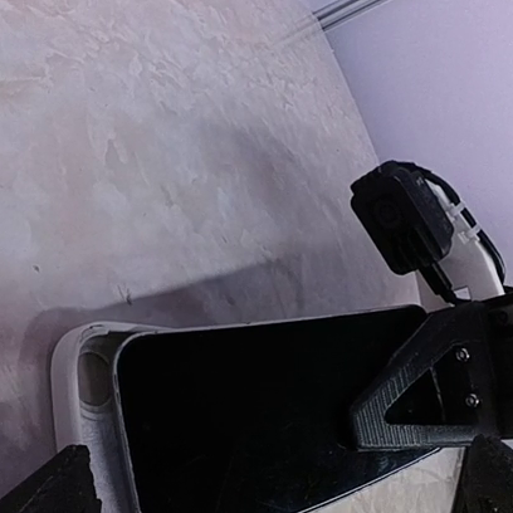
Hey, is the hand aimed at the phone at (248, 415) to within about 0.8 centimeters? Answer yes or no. no
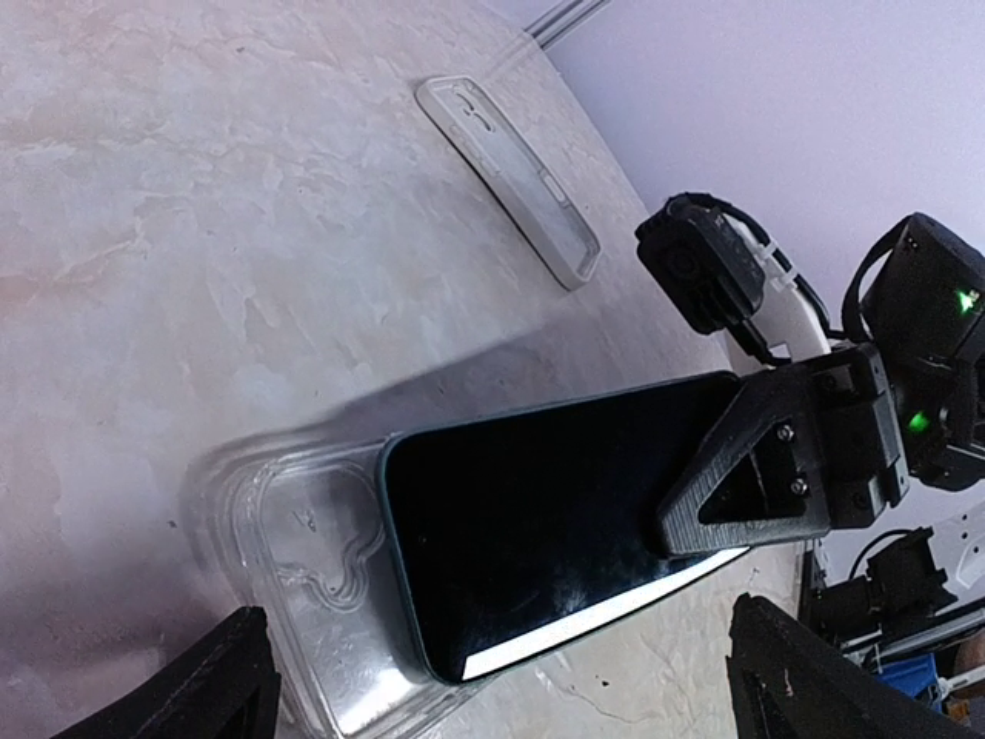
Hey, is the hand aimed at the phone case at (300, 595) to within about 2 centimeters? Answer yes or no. no
